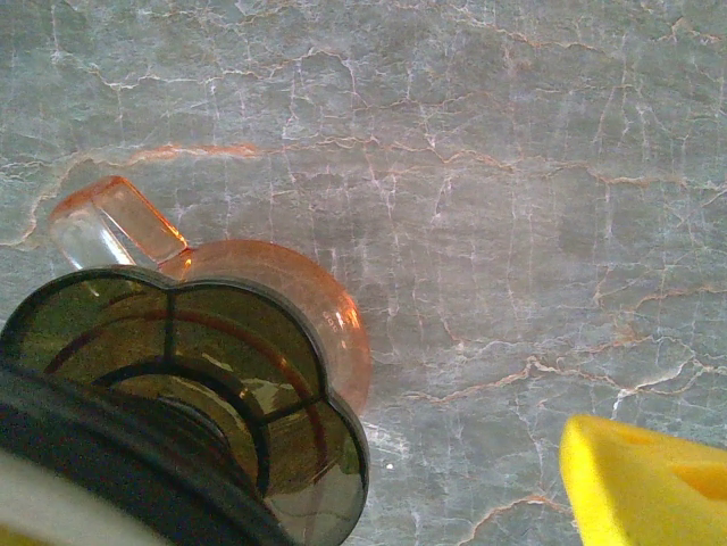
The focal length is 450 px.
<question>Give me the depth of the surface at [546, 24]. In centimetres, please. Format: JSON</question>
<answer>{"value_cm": 19.1}</answer>
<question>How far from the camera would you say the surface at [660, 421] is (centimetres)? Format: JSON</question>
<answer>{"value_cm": 21.1}</answer>
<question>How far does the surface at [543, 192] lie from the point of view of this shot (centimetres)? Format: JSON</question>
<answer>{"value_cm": 19.7}</answer>
